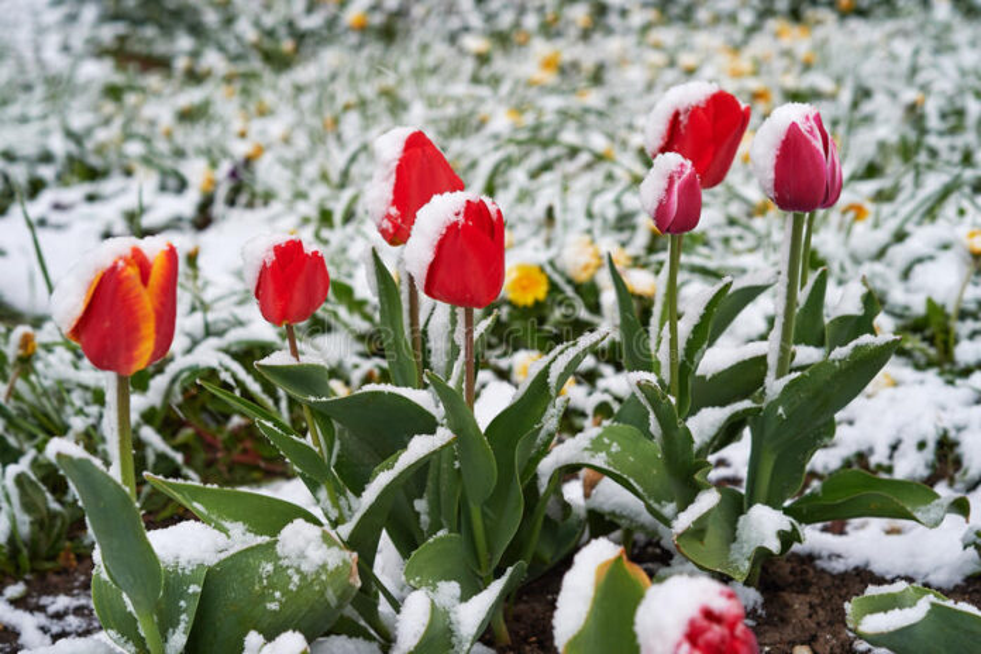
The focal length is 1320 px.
From this vantage point, how far off is the green stem at (790, 293)? No need to be exact. Write numbers in words.
seventy-three centimetres
Between the green stem at (790, 293) and the red tulip at (120, 303), how far is it? No need to be exact. Write numbers in words.
thirty-six centimetres
Measure the green leaf at (875, 501) to the pink tulip at (797, 159), straight line. No need to be exact. Write numbers in words.
twenty-one centimetres
The red tulip at (120, 303): more than 26 centimetres from the lens or not? Return a boolean.
true
Check: the surface at (199, 533) nearer than 200 centimetres to camera? Return a boolean.
true
Distance of the pink tulip at (797, 159) from the lens? No need to be exact. Write numbers in words.
sixty-six centimetres
Please determine how far apart the surface at (978, 440) and the surface at (210, 546) are. No need to be exact. Write numbers in words.
fifty-six centimetres
